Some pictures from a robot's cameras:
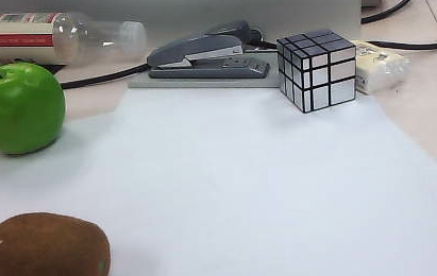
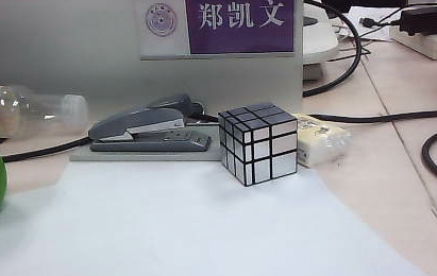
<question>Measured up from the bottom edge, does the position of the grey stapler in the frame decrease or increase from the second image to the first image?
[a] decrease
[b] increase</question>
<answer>b</answer>
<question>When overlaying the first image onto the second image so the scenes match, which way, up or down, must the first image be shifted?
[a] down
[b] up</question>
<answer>a</answer>
